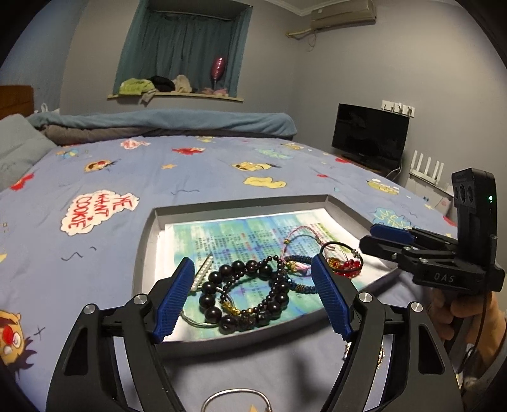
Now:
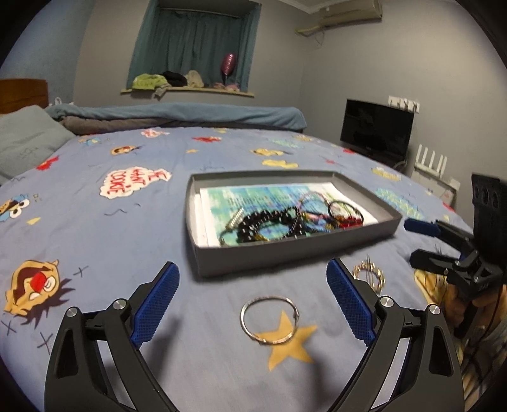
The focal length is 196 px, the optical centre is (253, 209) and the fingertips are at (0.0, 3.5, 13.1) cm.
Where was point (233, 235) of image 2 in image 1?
[196, 300]
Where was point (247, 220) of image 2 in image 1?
[214, 279]
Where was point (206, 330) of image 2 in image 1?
out of view
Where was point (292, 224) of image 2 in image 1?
[272, 280]
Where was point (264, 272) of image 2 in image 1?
[231, 356]
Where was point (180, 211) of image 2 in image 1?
[134, 262]
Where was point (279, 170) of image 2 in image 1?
[261, 198]
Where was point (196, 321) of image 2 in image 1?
out of view
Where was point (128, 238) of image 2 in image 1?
[81, 294]
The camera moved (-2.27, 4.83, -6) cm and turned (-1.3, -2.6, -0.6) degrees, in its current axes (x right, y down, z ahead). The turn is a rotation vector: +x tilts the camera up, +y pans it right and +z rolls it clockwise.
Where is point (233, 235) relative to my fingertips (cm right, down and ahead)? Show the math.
Same point in image 1: (196, 300)
Lens distortion: too large to triangulate
Estimated depth: about 22.3 cm
Right of the camera = (x - centre x) * depth / focal length = (233 - 253) * 22.3 / 196 = -2.3 cm
Down from the camera = (y - centre y) * depth / focal length = (235 - 209) * 22.3 / 196 = 3.0 cm
Offset = (right, down, depth) - fingertips = (-2.3, 3.0, 22.3) - (0.0, 3.5, 13.1) = (-2.3, -0.5, 9.2) cm
Between the fingers? no
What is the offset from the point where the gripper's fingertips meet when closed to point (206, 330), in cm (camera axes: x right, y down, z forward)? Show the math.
Same point in image 1: out of view, so can't triangulate
Estimated depth: about 12.3 cm
Right of the camera: about -3.5 cm
Down from the camera: about 9.0 cm
Offset = (right, down, depth) - fingertips = (-3.5, 9.0, 12.3) - (0.0, 3.5, 13.1) = (-3.5, 5.5, -0.8) cm
Between the fingers? no
